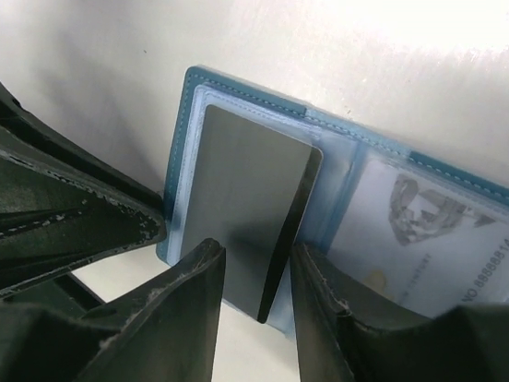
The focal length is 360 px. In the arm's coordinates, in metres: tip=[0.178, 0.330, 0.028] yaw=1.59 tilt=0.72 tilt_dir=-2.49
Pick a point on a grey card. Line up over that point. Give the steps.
Grey card: at (242, 187)
Spot straight below the gripper: (265, 241)
Error right in the picture ~ -0.011 m
Error up in the picture ~ 0.023 m
Picture right, in the arm's axes = (cos(yaw), sin(yaw)) = (cos(1.59), sin(1.59)) = (-0.019, 1.000)
Picture up, in the arm's axes = (-sin(yaw), cos(yaw)) = (-1.000, -0.019)
Move = error right * picture right + error up * picture up = -0.011 * (-0.019, 1.000) + 0.023 * (-1.000, -0.019) = (-0.023, -0.011) m
Goal = tip + move = (0.178, 0.330) + (-0.023, -0.011) = (0.155, 0.319) m
Distance to move = sqrt((-0.023)**2 + (-0.011)**2) = 0.025 m
Lined up before the move (within 0.02 m)? 0.025 >= 0.02, so no
